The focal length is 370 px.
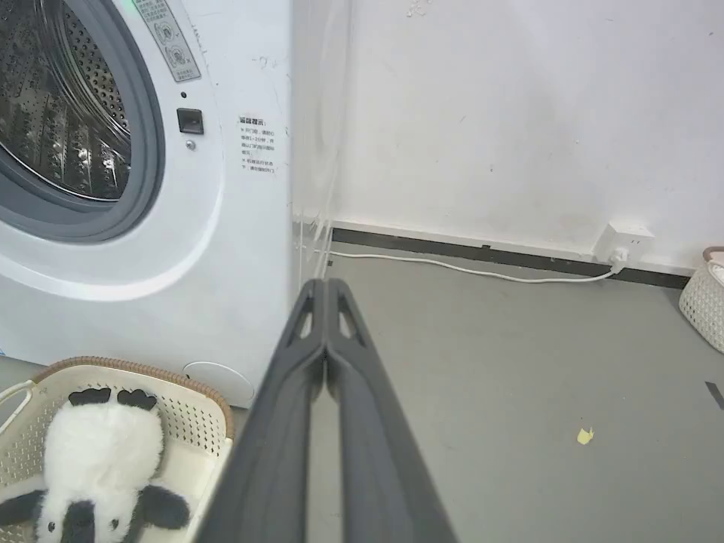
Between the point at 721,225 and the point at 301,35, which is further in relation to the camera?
the point at 721,225

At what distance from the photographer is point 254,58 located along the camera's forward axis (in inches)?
10.35

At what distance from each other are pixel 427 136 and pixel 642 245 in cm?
56.9

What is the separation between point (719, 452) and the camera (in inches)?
26.78

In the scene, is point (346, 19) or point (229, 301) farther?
point (346, 19)

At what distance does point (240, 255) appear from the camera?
1.242 ft

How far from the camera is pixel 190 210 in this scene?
0.372 m

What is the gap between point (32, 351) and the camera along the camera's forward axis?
1.799ft

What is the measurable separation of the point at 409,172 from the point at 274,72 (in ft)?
2.043

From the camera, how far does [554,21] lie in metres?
0.681

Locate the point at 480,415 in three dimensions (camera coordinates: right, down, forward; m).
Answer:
(0.204, 0.251, 0.672)

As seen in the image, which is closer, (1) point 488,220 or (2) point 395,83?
(2) point 395,83

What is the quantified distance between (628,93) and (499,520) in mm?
792

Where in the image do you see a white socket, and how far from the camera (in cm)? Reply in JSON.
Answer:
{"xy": [624, 240], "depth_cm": 90.9}

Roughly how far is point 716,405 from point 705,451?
0.419 feet

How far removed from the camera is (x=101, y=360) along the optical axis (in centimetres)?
47.1

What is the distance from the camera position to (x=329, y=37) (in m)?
0.420

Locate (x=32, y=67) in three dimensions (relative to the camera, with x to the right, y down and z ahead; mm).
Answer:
(-450, -281, 438)
